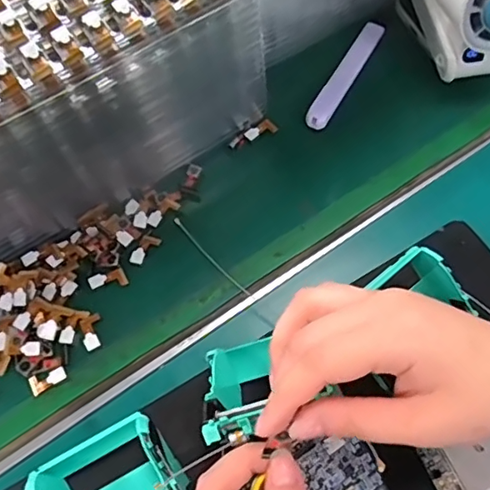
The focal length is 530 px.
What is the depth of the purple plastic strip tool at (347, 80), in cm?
40.1
